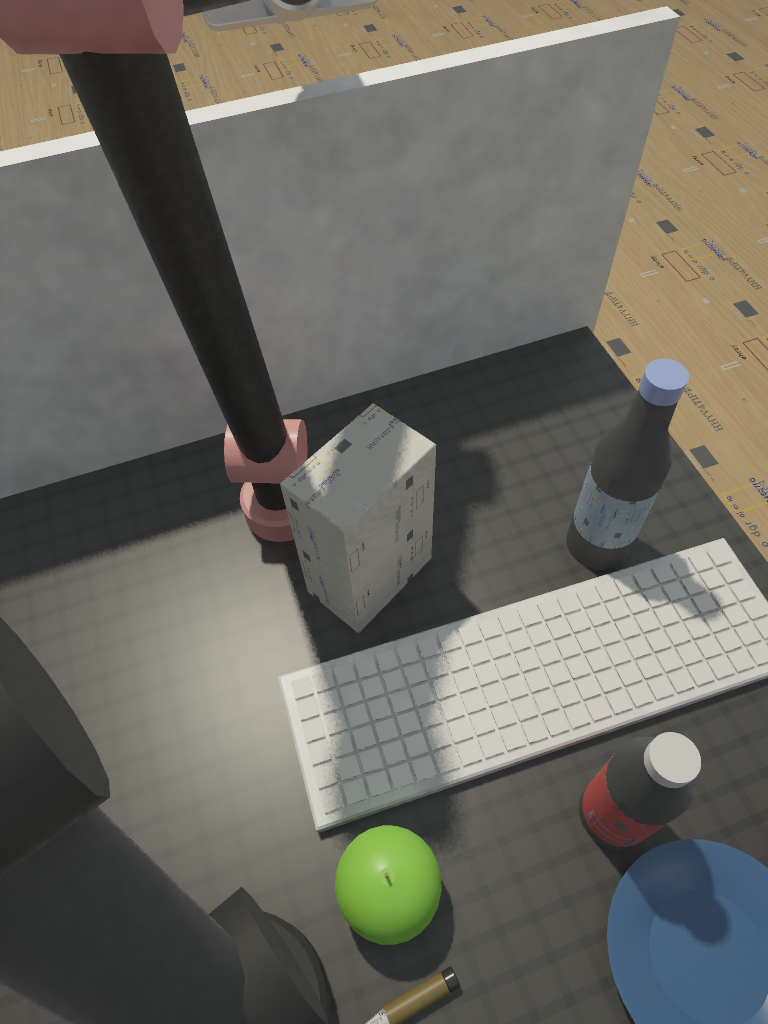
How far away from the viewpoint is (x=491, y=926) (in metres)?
0.534

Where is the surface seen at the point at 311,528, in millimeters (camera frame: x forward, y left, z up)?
(561, 56, -13)

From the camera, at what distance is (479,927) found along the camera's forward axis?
1.751 ft

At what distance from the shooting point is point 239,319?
0.474 m

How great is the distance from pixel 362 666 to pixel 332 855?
0.149 meters

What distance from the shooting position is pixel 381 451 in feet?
1.821

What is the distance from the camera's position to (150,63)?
317 millimetres

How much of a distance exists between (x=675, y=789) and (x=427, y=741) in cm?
20.6

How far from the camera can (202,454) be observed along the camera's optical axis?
784mm

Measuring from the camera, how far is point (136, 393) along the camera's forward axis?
71.4cm

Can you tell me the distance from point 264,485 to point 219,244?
0.914ft

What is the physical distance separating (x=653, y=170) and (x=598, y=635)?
7.274 feet

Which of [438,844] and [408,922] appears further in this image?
[438,844]

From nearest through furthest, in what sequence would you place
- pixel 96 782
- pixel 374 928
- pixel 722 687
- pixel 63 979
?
pixel 96 782 → pixel 63 979 → pixel 374 928 → pixel 722 687

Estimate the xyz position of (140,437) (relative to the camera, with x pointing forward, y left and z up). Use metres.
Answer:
(0.762, 0.253, 0.078)

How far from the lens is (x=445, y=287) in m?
0.745

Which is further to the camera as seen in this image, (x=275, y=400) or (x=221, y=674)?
(x=221, y=674)
